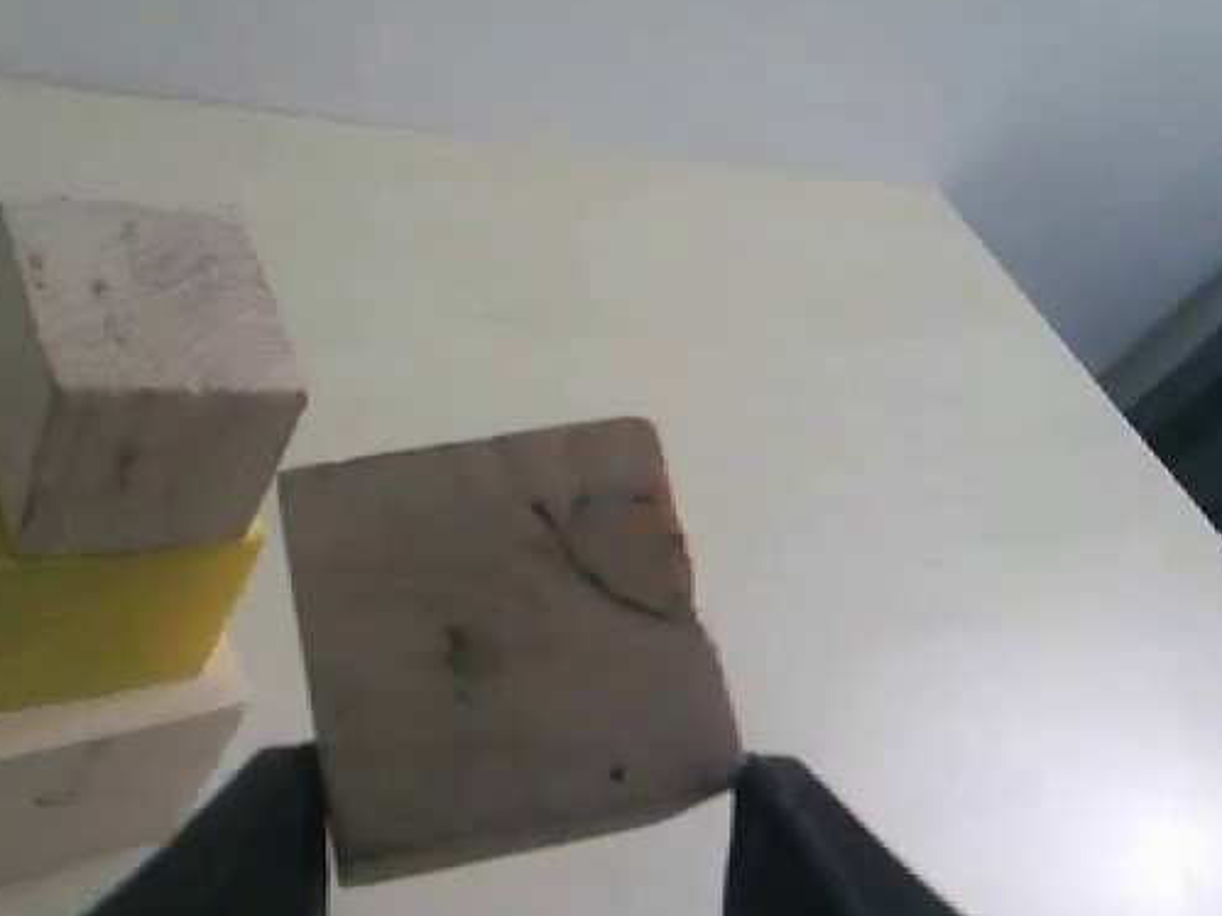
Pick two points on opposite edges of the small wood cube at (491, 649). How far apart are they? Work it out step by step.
Real size: about 3.7 cm
Endpoints: (306, 680), (697, 615)
Size in pixels = sqrt((697 - 306)^2 + (680 - 615)^2) = 396 px
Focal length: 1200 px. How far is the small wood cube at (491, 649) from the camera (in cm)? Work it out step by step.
Depth = focal length * real size / size in pixels = 1200 * 3.7 / 396 = 11.2 cm
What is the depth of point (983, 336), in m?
0.808
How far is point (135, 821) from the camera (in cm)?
34.6
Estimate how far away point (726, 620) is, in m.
0.533
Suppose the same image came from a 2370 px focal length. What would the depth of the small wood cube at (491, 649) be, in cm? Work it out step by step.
Depth = focal length * real size / size in pixels = 2370 * 3.7 / 396 = 22.1 cm
